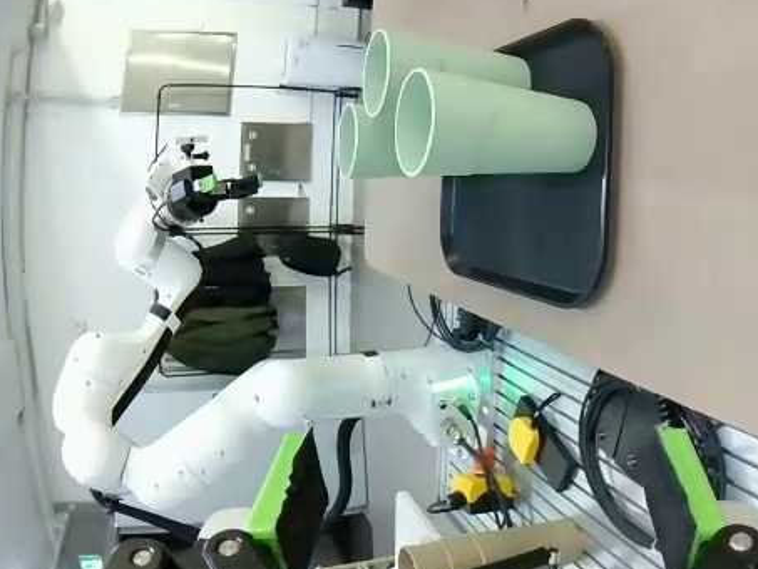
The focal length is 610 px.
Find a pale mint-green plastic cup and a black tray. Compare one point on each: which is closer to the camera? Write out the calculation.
Pale mint-green plastic cup: at (460, 126), depth ~ 44.6 cm
Black tray: at (527, 235), depth ~ 62.3 cm
Compare the depths: 44.6 < 62.3
Closer to the camera: pale mint-green plastic cup
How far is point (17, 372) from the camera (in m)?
3.36
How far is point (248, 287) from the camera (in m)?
3.93
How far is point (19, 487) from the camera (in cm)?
310.1
